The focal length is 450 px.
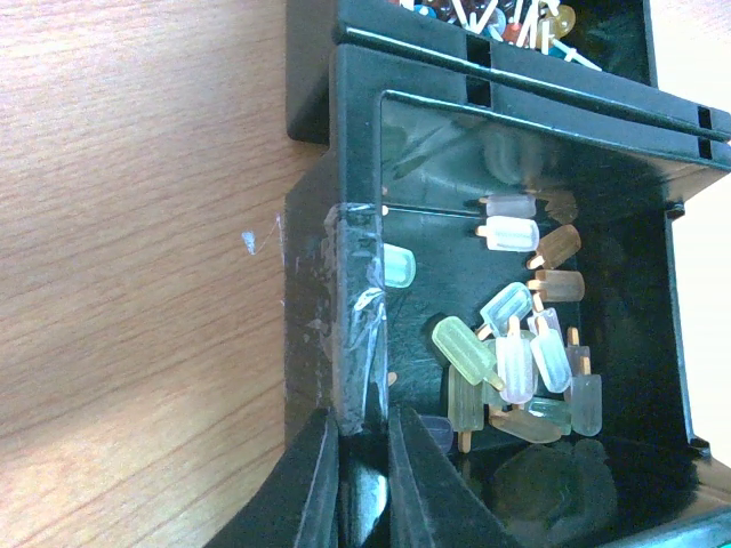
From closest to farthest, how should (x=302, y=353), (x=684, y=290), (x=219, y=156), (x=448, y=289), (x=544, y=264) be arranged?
(x=302, y=353) < (x=219, y=156) < (x=448, y=289) < (x=544, y=264) < (x=684, y=290)

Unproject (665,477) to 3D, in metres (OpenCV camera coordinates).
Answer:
(0.111, 0.073, 0.161)

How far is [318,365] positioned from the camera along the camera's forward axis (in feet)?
0.377

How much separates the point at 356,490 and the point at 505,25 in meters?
0.205

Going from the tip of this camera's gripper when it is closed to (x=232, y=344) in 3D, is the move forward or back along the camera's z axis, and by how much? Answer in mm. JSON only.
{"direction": "forward", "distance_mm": 54}

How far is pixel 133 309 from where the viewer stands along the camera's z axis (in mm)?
138

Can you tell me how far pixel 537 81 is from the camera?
0.118 metres

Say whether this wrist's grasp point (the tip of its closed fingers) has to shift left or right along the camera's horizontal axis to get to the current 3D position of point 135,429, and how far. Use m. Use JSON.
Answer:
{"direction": "left", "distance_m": 0.069}

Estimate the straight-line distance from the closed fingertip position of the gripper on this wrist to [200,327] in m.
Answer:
0.075

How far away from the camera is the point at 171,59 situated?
5.94 inches

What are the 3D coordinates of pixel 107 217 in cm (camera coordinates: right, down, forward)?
(-7.9, -1.8, 13.8)

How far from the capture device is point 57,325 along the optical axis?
12.9 cm

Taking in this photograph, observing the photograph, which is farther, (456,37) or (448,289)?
(448,289)

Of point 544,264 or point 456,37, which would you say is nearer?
point 456,37

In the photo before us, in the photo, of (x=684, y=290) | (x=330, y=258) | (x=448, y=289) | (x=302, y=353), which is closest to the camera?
(x=330, y=258)

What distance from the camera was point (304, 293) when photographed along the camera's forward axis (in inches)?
5.01

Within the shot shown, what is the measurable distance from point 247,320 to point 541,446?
0.136 metres

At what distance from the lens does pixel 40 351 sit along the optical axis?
0.127 meters

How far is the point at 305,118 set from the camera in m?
0.140

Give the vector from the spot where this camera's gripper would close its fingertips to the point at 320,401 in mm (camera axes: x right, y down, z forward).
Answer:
(-11, -2, 19)

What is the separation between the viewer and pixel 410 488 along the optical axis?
6.1 cm

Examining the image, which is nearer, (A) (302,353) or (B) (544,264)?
(A) (302,353)

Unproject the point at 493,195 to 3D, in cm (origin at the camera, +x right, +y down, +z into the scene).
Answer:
(5.7, -3.4, 19.0)

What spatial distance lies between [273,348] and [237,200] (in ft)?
0.174

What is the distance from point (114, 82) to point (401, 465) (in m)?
0.146

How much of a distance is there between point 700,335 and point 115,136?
31.2cm

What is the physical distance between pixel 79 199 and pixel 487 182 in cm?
13.9
